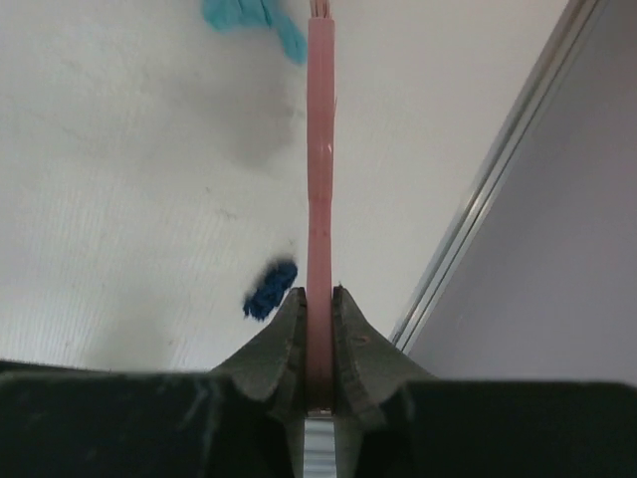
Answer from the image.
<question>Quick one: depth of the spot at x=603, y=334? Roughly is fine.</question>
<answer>34 cm.</answer>
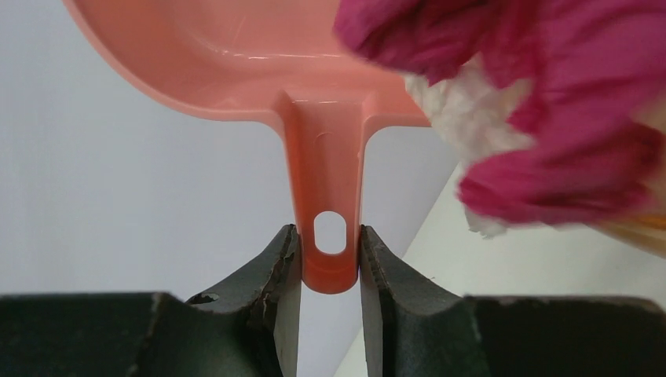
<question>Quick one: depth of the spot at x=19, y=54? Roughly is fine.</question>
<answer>35 cm.</answer>
